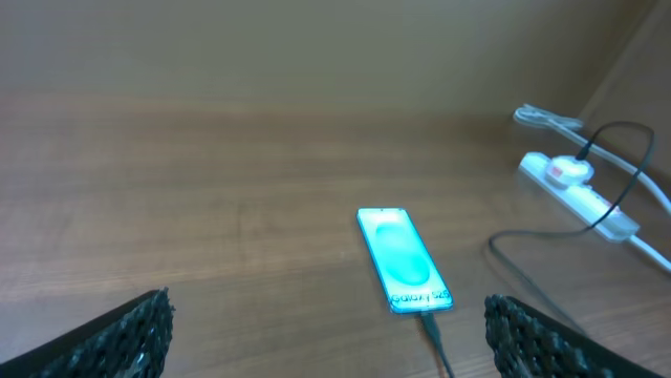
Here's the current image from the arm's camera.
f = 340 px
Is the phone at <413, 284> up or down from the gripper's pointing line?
down
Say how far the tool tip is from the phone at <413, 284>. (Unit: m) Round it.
0.28 meters
